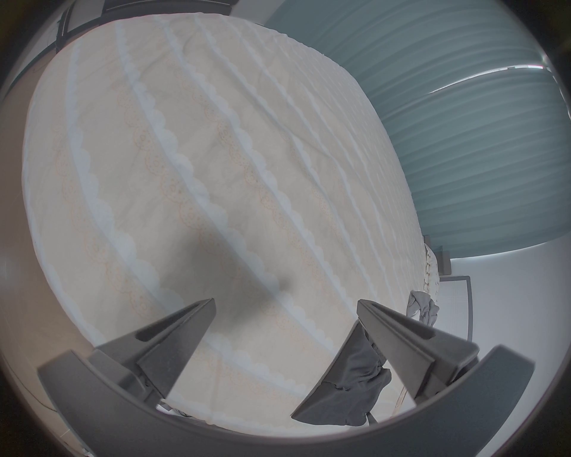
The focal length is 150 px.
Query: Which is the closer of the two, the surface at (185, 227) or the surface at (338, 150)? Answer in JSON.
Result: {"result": "surface at (185, 227)"}
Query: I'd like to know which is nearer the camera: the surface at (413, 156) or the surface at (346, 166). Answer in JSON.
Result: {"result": "surface at (346, 166)"}
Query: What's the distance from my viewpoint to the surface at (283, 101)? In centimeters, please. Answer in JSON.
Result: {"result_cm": 22.0}
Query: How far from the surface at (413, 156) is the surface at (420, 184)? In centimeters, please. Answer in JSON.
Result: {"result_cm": 27.1}
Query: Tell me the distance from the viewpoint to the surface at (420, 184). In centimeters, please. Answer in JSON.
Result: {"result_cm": 112.9}
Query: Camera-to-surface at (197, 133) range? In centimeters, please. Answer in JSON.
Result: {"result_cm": 12.6}
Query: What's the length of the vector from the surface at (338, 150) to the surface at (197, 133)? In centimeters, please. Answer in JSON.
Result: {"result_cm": 26.7}
